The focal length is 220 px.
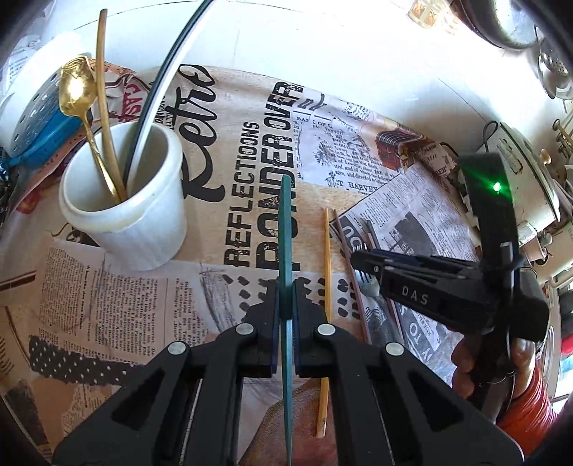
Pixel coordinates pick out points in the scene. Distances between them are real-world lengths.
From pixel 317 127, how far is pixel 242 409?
1.223ft

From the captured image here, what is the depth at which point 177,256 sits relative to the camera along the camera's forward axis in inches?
6.88

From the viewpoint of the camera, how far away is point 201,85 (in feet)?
0.834

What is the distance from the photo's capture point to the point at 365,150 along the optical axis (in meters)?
0.330

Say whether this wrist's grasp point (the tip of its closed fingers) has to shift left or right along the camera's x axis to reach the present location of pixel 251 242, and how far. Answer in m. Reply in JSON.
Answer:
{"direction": "left", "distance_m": 0.032}

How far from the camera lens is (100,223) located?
8.3cm

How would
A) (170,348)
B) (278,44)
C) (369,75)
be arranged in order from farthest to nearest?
(369,75) > (278,44) > (170,348)

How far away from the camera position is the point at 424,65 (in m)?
0.231

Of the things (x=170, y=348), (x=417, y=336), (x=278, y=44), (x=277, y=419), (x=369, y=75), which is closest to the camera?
(x=170, y=348)

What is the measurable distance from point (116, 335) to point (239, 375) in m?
0.146

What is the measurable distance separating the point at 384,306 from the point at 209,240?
18.7 centimetres

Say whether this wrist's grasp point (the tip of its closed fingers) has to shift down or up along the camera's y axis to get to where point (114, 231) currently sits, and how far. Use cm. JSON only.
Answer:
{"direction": "up", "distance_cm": 3.5}

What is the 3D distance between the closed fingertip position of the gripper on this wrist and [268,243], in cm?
8.0

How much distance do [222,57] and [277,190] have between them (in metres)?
0.225

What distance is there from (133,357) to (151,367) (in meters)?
0.119

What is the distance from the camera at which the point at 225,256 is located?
7.41 inches

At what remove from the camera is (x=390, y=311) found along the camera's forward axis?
0.670 ft

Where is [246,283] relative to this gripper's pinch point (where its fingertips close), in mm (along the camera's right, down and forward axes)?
(-34, 10, 52)

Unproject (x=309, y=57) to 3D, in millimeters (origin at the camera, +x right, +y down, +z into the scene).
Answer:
(33, -254, 248)

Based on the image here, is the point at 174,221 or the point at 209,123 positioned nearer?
the point at 174,221

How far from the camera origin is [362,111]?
0.301 meters

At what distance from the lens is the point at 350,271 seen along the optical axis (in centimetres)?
21.5

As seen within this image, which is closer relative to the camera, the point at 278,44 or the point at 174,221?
the point at 174,221

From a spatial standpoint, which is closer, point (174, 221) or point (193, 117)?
point (174, 221)

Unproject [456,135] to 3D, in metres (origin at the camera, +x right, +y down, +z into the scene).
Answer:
(0.379, -0.214, 0.350)

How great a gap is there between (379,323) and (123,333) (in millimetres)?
238

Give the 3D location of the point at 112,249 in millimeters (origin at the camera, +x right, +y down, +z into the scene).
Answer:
(-117, 12, 113)
